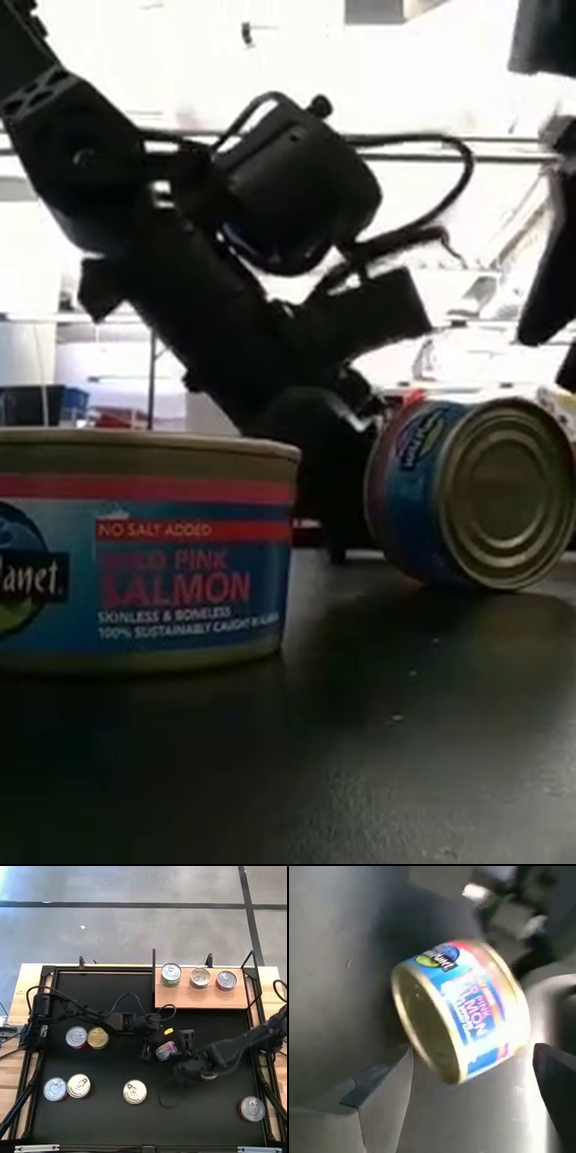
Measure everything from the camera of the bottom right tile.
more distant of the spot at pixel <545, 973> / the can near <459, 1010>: spot at pixel <545, 973>
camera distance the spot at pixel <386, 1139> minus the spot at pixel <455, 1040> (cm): -4.3
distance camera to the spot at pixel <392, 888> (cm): 20.1
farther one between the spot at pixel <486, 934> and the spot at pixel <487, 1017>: spot at pixel <486, 934>
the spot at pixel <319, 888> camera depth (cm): 17.9
